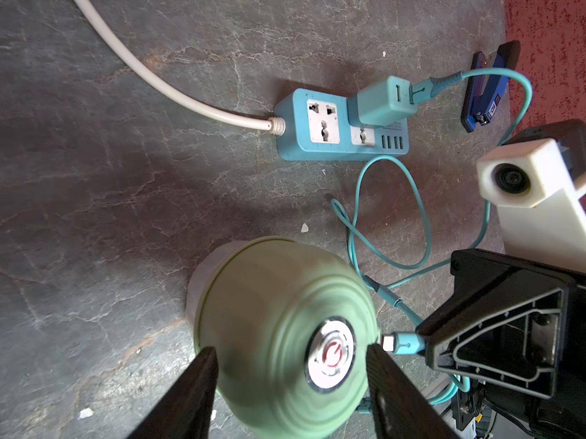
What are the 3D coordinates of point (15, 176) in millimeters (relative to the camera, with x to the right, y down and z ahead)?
(-151, -22, 133)

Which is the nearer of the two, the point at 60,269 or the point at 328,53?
the point at 60,269

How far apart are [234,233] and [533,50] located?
2.615 feet

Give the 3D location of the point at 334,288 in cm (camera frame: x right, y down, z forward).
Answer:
(1.8, 2.8, 10.8)

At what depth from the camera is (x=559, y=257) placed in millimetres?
156

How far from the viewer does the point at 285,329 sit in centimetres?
9.4

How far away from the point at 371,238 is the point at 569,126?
0.18 m

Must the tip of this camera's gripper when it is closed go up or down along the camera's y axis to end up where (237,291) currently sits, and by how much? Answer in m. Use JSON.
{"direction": "up", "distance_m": 0.020}

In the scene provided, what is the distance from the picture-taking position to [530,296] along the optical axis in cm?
13.6

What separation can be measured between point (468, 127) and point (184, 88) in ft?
1.52

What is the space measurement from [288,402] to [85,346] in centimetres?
13.5

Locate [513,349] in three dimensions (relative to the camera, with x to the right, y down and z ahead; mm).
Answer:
(132, 73, 149)

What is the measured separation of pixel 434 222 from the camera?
14.69 inches

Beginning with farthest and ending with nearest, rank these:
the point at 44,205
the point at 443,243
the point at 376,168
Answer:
the point at 443,243, the point at 376,168, the point at 44,205

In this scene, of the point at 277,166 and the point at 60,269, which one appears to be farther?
the point at 277,166

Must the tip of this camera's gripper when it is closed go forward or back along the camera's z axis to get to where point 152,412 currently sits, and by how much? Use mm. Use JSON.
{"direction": "back", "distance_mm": 31}

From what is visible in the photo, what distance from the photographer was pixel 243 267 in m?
0.12

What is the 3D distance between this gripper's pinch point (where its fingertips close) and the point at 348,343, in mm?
30

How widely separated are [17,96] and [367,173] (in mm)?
286

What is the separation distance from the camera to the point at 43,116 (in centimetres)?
13.9

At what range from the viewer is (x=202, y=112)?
18.0cm

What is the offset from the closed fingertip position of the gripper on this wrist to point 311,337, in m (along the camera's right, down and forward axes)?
(0.008, -0.005, 0.005)

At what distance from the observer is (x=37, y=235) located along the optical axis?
0.450 ft

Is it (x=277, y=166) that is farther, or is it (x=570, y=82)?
(x=570, y=82)

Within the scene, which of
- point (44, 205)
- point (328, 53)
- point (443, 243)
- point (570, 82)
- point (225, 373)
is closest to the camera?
point (225, 373)

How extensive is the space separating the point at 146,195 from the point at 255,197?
0.08 m

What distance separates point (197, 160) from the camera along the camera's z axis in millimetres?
185
